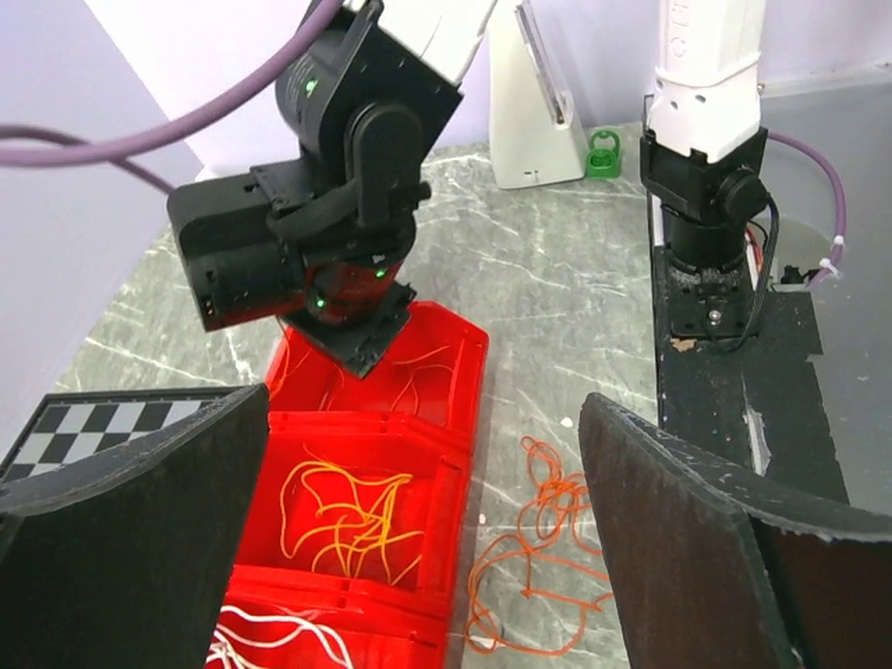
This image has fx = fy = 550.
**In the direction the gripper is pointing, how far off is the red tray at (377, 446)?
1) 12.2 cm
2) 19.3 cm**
1

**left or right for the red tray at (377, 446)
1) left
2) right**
1

